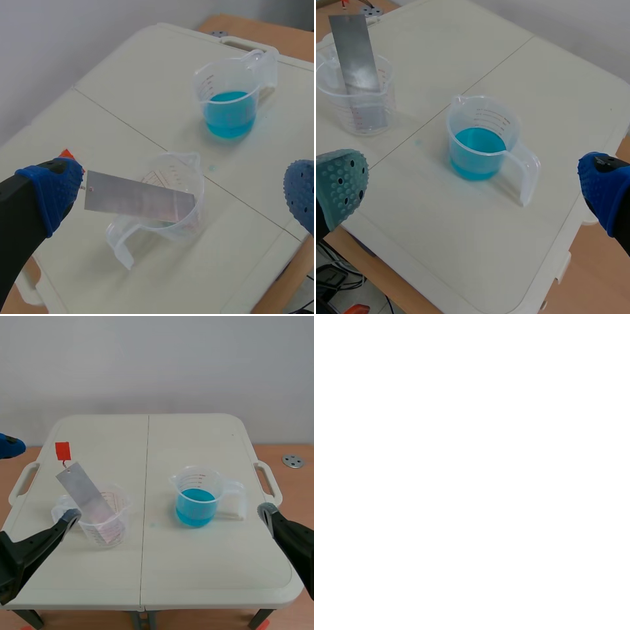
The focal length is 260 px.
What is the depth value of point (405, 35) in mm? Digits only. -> 529
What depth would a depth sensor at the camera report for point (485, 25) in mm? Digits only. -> 581
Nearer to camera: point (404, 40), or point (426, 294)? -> point (426, 294)
